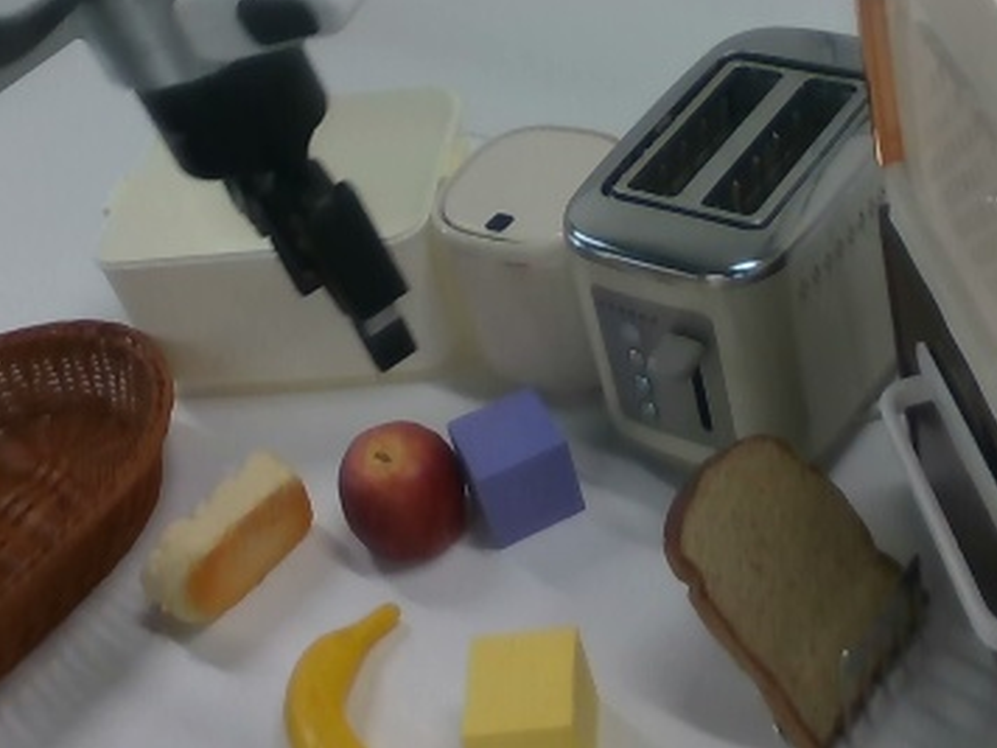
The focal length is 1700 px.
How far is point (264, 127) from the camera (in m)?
0.717
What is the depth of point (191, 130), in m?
0.715
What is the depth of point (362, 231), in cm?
71.8
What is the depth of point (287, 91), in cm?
72.1
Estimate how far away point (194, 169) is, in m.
0.730
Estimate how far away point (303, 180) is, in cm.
73.5
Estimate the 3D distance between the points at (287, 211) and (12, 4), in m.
0.173
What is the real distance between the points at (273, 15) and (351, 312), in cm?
13.7
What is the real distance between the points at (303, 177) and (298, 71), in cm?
4.6
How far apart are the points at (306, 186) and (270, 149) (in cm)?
2.6
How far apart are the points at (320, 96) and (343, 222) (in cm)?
6.1
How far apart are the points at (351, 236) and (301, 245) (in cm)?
4.9
